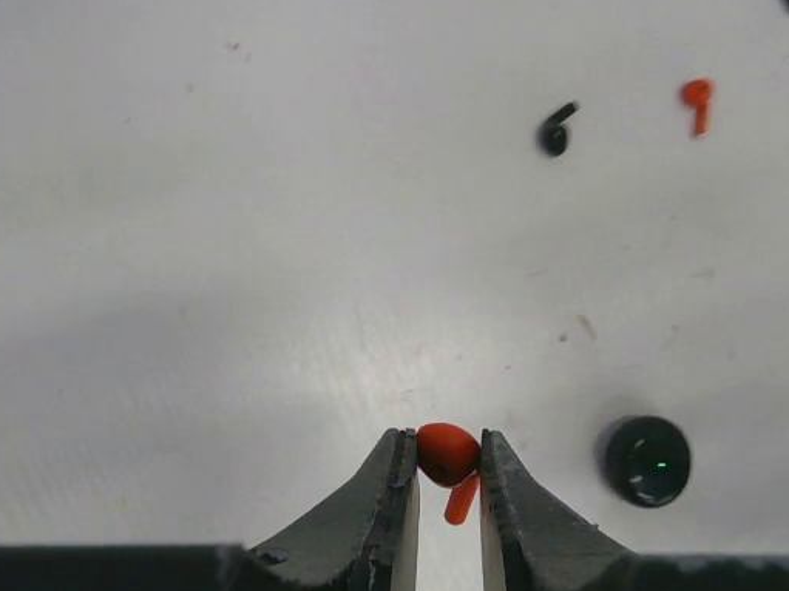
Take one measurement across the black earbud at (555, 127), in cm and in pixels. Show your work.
Actual size: about 2.8 cm
Opposite edges: (548, 155), (562, 106)
Size in pixels = sqrt((562 - 548)^2 + (155 - 106)^2) = 51 px
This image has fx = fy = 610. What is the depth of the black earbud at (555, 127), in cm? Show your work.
Depth = focal length * actual size / size in pixels = 610 * 2.8 / 51 = 33.5 cm
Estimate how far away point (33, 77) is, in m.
0.243
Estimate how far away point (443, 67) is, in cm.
30.1
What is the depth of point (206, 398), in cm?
26.2
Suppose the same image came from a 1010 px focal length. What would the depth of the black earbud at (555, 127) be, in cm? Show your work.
Depth = focal length * actual size / size in pixels = 1010 * 2.8 / 51 = 55.5 cm
